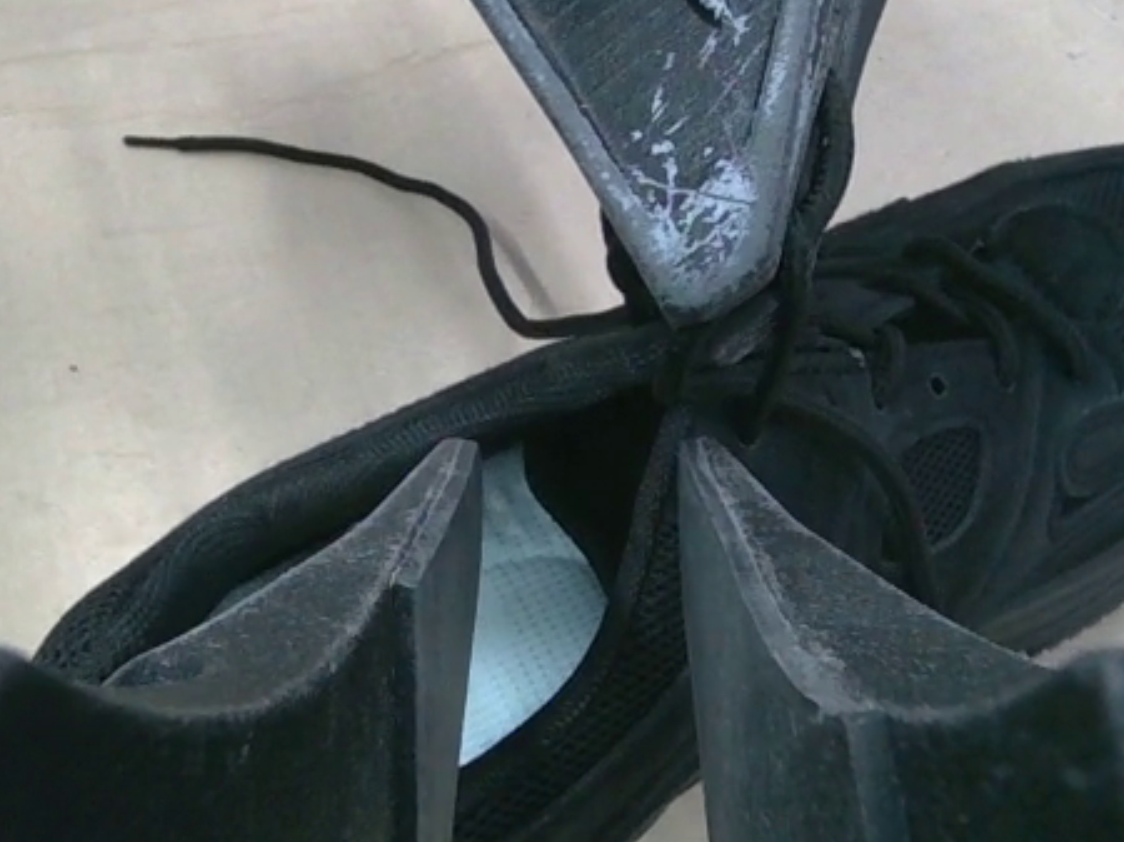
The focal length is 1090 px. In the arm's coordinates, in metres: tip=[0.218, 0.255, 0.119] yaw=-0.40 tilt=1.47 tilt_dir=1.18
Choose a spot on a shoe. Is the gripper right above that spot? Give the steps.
Shoe: pixel (1022, 406)
Where the gripper would land: (589, 526)
Gap right in the image ≈ 0.077 m
Gap up in the image ≈ 0.027 m
Image right, in the arm's axes = (cos(yaw), sin(yaw)) = (cos(-0.40), sin(-0.40)) = (0.921, -0.389)
Image up, in the arm's axes = (-sin(yaw), cos(yaw)) = (0.389, 0.921)
Move = gap right × image right + gap up × image up = 0.077 × (0.921, -0.389) + 0.027 × (0.389, 0.921) = (0.081, -0.005) m
Goal = tip + move = (0.218, 0.255) + (0.081, -0.005) = (0.299, 0.250) m
Distance to move = √(0.081² + (-0.005)²) = 0.081 m
Lined up (within 0.02 m)? 0.081 ≥ 0.02, so no
